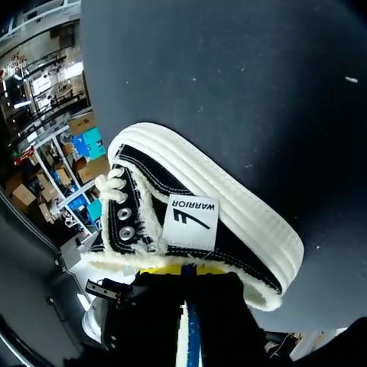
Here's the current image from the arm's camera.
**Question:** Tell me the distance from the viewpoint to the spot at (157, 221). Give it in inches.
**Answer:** About 4.0 in

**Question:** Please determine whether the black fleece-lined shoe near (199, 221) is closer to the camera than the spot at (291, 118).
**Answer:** Nope

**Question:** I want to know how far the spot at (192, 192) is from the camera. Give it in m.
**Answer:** About 0.111 m

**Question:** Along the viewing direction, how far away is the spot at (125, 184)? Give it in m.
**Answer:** About 0.136 m

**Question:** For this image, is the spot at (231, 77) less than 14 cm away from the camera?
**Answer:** Yep

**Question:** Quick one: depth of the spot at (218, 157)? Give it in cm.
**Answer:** About 12.6 cm

